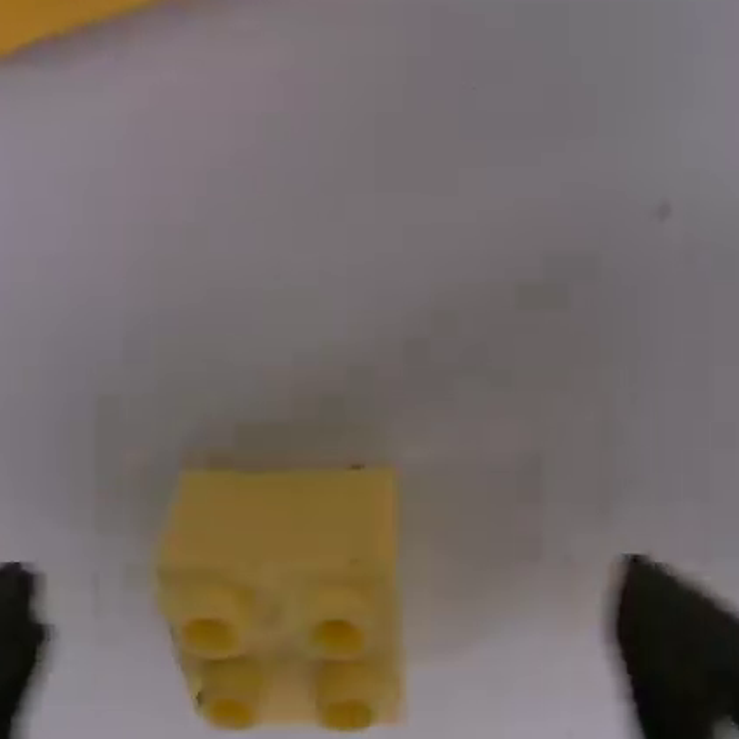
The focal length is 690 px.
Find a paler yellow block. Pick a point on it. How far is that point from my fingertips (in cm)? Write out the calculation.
Where the fingertips would meet: at (325, 597), depth ≈ 9.5 cm
Paler yellow block: at (277, 561), depth ≈ 8.5 cm
Forward = object depth - fingertip depth = 8.5 - 9.5 = -1.0 cm
Right of the fingertips ≈ -0.6 cm
Down from the fingertips ≈ -0.8 cm
Straight-line distance = √(forward² + right² + down²) = √((-1.0)² + (-0.6)² + (-0.8)²) = 1.4 cm
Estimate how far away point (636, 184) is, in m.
0.076
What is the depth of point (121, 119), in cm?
7.7
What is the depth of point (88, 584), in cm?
12.0
